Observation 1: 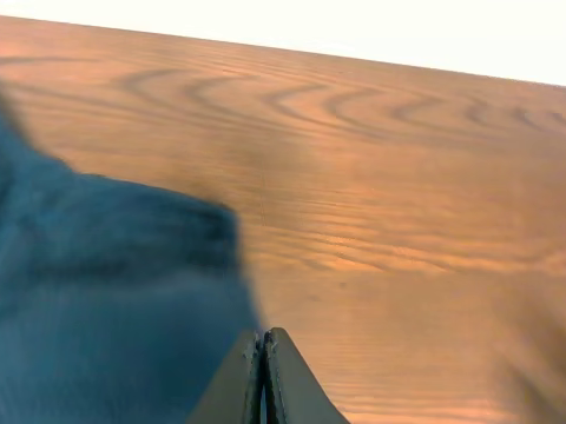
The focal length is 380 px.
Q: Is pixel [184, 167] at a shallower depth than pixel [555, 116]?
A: yes
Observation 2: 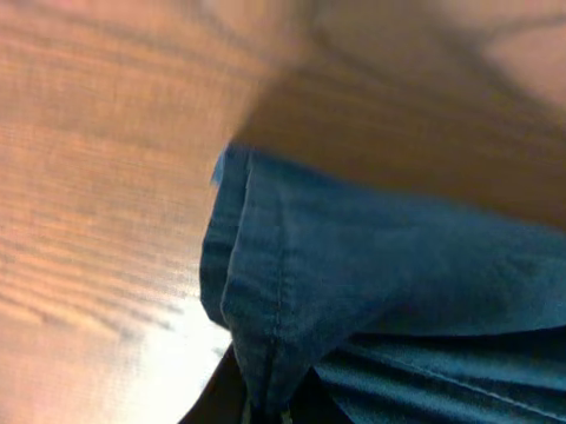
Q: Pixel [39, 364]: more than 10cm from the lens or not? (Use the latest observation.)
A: yes
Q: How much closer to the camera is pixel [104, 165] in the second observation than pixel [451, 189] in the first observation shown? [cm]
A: 29.7cm
